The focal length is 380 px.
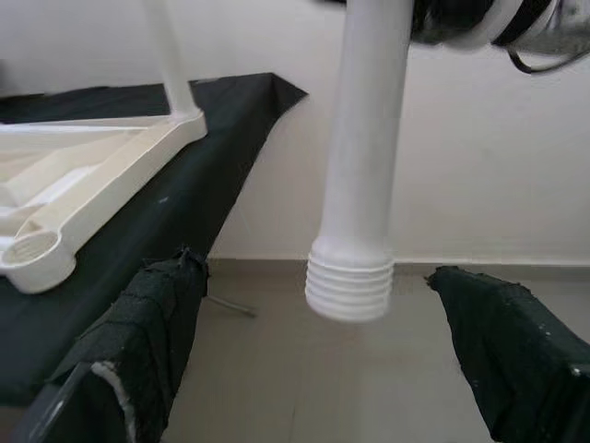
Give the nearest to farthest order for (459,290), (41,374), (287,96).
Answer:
1. (459,290)
2. (41,374)
3. (287,96)

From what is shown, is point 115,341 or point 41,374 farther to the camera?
point 41,374

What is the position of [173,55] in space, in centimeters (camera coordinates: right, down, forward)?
(-19.6, -25.3, 57.7)

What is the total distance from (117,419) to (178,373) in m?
0.02

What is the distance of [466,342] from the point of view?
0.286 ft

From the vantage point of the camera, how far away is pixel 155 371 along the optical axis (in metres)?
0.07

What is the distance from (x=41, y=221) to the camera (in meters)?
0.41

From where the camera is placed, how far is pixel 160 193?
51.0cm

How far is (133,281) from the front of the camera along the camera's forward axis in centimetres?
8.1

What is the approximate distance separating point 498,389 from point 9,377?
0.37 meters

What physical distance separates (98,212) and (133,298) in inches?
16.61

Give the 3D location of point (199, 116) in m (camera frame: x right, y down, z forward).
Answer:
(-0.173, -0.175, 0.642)

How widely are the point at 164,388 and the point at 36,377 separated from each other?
30.1cm

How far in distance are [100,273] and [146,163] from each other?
20.3cm

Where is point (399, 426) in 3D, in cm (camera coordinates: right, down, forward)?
(23.1, 48.5, 86.4)

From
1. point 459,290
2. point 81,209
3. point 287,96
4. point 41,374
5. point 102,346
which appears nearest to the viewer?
point 102,346

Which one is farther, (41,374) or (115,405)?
(41,374)

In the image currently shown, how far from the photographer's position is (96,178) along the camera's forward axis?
48.9cm

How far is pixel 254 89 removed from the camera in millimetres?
845

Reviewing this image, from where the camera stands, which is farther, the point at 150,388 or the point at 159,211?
the point at 159,211

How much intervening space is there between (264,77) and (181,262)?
0.90 metres

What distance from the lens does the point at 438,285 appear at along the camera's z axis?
10.4 cm

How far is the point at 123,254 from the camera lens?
40.9cm
